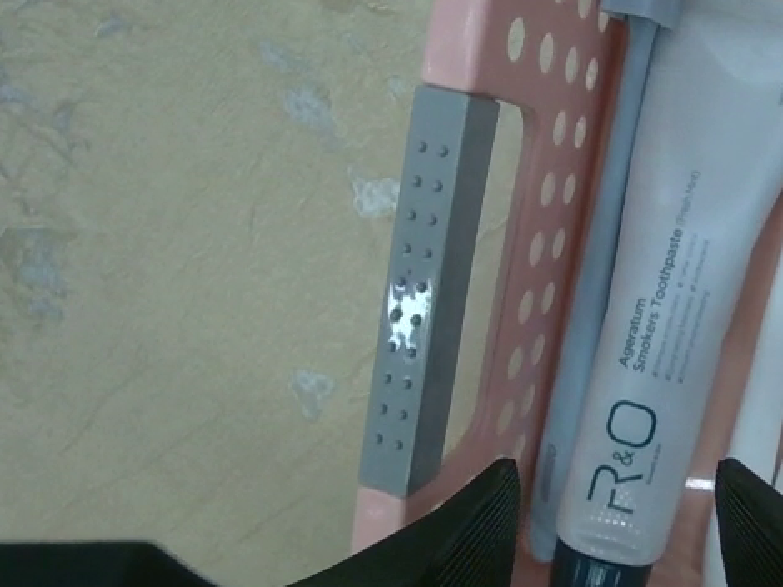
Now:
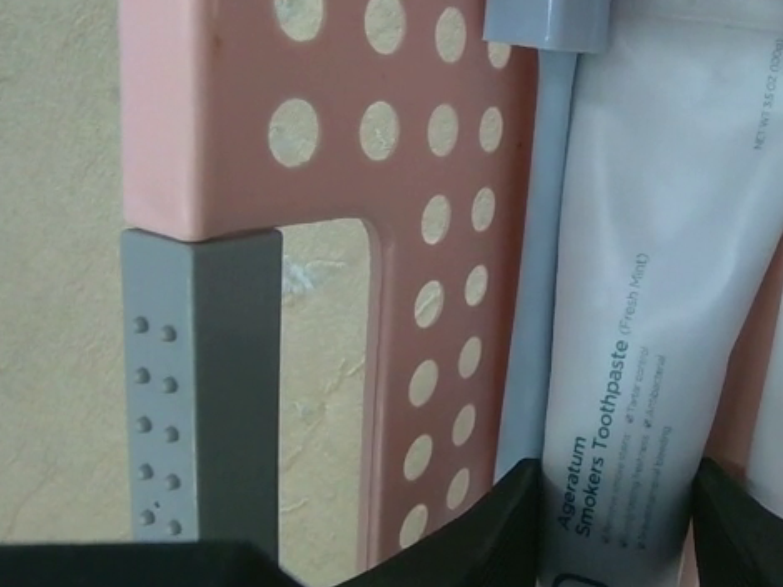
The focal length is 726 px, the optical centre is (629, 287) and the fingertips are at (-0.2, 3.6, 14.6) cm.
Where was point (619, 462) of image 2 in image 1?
[670, 316]
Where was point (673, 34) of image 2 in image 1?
[726, 22]
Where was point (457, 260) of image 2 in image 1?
[564, 164]
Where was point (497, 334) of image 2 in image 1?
[575, 232]
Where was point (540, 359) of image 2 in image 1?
[611, 246]
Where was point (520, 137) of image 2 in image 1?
[606, 85]
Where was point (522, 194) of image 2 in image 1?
[603, 127]
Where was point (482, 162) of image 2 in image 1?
[585, 96]
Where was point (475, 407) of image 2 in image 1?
[555, 286]
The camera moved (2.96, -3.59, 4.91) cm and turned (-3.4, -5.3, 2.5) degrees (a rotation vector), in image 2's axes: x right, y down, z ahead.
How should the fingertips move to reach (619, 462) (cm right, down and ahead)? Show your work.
Match in image 1: (670, 316)
Lens distortion: small
Corrected for the turn = (670, 316) rotated by (3.4, 5.3, -2.5) degrees = (738, 270)
Parallax in y = 270 - 462 = -192 px
Pixels from centre = 270 - 287 = -17 px
Depth = (focal length * move down - pixels from centre * move ahead) / parallax = (726 * (-3.59) - (-17) * 4.91) / (-192) = (-2606.34 - (-83.47)) / (-192) = -2522.87 / (-192) = 13.1 cm
Right of the camera = (x - centre x) * depth / focal length = (619 - 629) * 13.1 / 726 = -0.2 cm
Down from the camera = (y - centre y) * depth / focal length = (462 - 287) * 13.1 / 726 = 3.2 cm
From the fingertips = (right, down, depth) - fingertips = (-0.2, 3.2, 13.1) - (-0.2, 3.6, 14.6) = (0.0, -0.4, -1.5) cm
Between the fingers? maybe
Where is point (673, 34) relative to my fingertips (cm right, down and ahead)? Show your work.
Match in image 1: (726, 22)
Lens distortion: small
Corrected for the turn = (726, 22) rotated by (3.4, 5.3, -2.5) degrees = (785, -39)
Parallax in x = 785 - 673 = 112 px
Pixels from centre = 785 - 629 = 156 px
Depth = (focal length * move right - pixels from centre * move ahead) / parallax = (726 * 2.96 - 156 * 4.91) / 112 = (2148.96 - 765.96) / 112 = 1383 / 112 = 12.3 cm
Right of the camera = (x - centre x) * depth / focal length = (673 - 629) * 12.3 / 726 = 0.7 cm
Down from the camera = (y - centre y) * depth / focal length = (34 - 287) * 12.3 / 726 = -4.3 cm
From the fingertips = (right, down, depth) - fingertips = (0.7, -4.3, 12.3) - (-0.2, 3.6, 14.6) = (0.9, -7.9, -2.3) cm
Between the fingers? no
